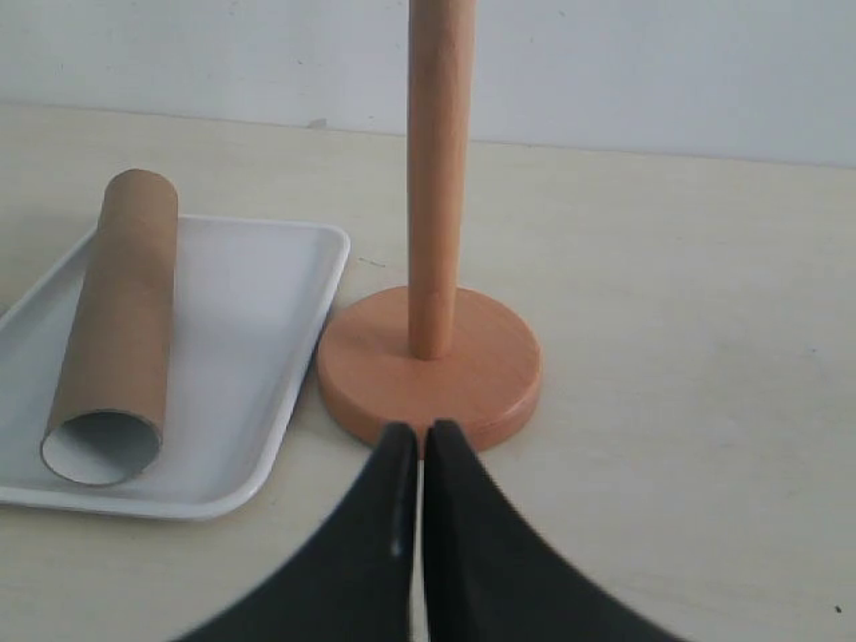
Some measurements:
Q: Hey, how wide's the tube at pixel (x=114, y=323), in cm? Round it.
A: My estimate is 5 cm.
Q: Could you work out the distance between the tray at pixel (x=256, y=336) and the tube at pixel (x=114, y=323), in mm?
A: 87 mm
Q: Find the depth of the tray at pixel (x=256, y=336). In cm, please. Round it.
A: I'd say 42 cm.
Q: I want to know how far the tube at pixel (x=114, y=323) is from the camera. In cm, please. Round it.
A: It's roughly 35 cm from the lens.
